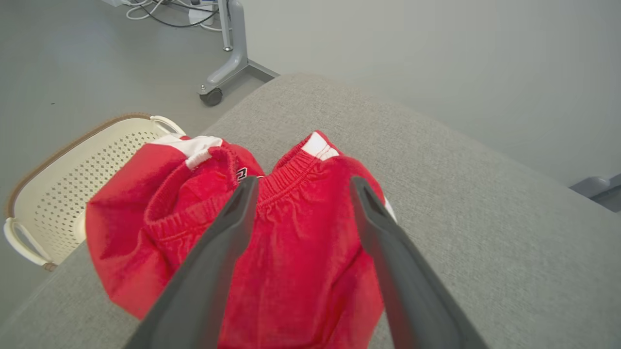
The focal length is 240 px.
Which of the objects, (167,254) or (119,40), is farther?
(119,40)

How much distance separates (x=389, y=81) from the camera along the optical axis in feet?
1.912

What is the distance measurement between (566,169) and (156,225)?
748mm

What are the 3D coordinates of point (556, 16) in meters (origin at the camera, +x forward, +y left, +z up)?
(0.351, -0.391, 0.239)

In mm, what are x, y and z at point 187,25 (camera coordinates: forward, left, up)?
(1037, 540, 629)

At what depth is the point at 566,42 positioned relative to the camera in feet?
1.197

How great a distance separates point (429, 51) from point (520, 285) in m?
0.460

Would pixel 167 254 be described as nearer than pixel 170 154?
Yes

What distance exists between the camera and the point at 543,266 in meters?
0.204

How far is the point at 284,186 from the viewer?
17.1cm

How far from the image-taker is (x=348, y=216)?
5.84 inches

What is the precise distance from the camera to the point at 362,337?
0.118m

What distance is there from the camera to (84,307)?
165 millimetres

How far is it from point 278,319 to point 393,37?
1.843 ft

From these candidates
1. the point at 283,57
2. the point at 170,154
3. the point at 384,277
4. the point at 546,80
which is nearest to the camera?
the point at 384,277

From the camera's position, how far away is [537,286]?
7.59 inches

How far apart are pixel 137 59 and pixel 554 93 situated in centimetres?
125.6
